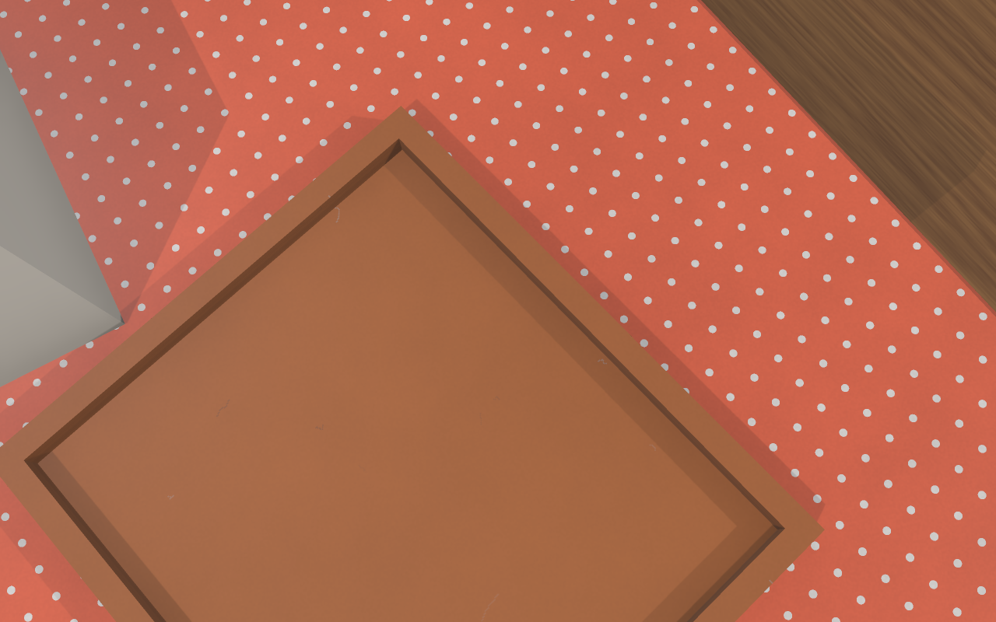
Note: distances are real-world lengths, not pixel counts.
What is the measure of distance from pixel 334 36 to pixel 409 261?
7.1 centimetres

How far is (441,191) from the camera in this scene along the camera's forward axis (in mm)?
270

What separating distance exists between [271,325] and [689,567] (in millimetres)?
120

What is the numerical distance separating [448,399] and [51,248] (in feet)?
0.33

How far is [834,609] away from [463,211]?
0.14 metres

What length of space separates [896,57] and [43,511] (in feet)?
2.97

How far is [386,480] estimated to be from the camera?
0.824 feet

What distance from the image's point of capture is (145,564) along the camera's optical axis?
0.25m

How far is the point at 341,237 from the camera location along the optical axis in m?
0.27

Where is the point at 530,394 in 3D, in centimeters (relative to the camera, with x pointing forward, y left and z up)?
(25.6, -0.8, -2.1)

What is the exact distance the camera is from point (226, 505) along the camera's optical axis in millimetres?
250

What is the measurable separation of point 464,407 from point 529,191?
0.200 ft

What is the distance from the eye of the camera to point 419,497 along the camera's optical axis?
250 mm

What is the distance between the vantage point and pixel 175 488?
0.25 meters

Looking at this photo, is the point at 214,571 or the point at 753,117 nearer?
the point at 214,571

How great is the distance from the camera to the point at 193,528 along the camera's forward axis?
249mm

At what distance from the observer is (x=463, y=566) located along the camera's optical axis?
0.25 m

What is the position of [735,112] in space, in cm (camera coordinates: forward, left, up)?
(27.7, -6.4, 5.4)

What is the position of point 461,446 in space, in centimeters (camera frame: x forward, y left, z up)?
(25.3, 0.9, -3.4)

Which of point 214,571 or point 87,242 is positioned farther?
point 87,242
